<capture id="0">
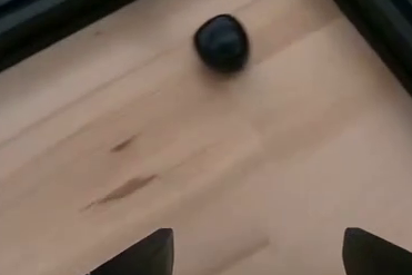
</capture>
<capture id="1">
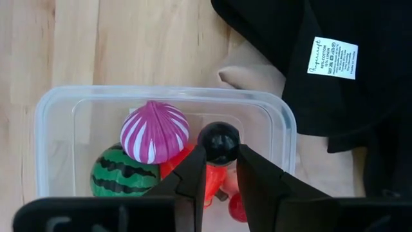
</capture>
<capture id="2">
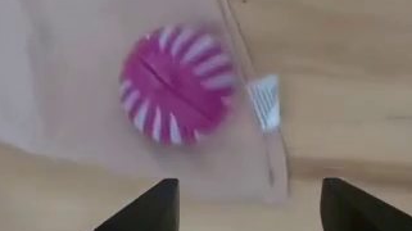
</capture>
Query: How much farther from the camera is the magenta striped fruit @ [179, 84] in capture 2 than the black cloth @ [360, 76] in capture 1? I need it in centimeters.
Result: 3.9
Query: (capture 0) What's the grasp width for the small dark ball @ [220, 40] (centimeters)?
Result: 2.4
